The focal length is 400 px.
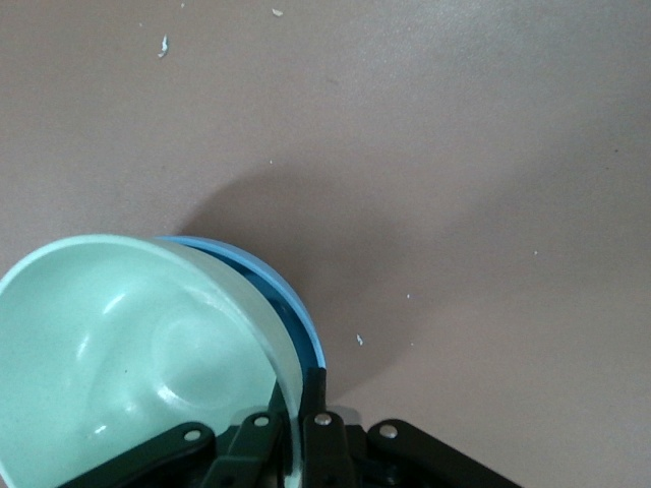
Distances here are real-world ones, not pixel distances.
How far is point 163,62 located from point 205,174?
5.8cm

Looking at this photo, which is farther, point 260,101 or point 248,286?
point 260,101

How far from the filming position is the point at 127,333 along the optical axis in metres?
0.191

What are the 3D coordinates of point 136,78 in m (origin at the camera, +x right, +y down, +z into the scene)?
(-0.096, -0.084, 0.197)

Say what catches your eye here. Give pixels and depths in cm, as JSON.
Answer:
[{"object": "blue bowl", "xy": [296, 316], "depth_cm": 19.6}, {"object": "green bowl", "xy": [133, 347], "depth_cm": 19.3}]

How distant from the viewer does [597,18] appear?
0.182m

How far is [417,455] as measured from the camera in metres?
0.098

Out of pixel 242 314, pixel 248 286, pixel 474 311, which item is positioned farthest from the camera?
pixel 474 311

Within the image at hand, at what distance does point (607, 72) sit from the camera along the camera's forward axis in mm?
186

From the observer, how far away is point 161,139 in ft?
0.664

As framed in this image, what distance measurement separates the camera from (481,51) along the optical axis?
0.187 metres

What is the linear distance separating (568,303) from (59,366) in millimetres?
251

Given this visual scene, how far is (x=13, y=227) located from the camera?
21.5 cm

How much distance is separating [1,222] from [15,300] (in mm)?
100

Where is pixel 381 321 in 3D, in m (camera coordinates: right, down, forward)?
(0.030, 0.042, 0.217)

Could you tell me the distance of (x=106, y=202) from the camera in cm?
21.1

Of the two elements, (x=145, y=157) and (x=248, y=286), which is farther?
(x=145, y=157)

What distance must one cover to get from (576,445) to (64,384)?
273 millimetres
